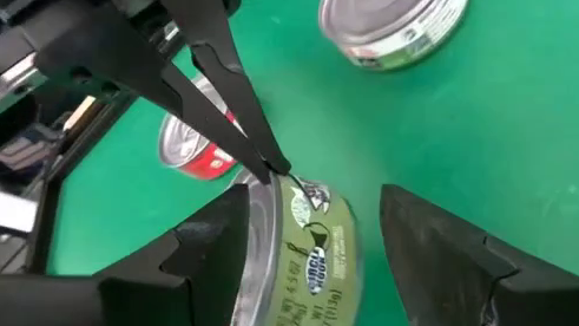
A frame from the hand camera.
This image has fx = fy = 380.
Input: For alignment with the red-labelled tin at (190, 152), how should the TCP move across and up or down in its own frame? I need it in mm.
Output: The gripper should go 79 mm left and 55 mm down.
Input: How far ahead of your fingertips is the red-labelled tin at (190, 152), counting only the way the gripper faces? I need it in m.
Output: Estimated 0.160 m.
